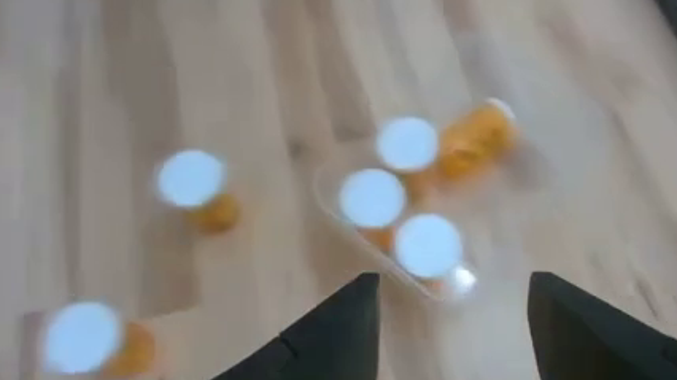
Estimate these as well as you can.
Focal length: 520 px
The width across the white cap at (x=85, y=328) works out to 48 millimeters.
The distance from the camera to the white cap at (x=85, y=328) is 325 millimeters.
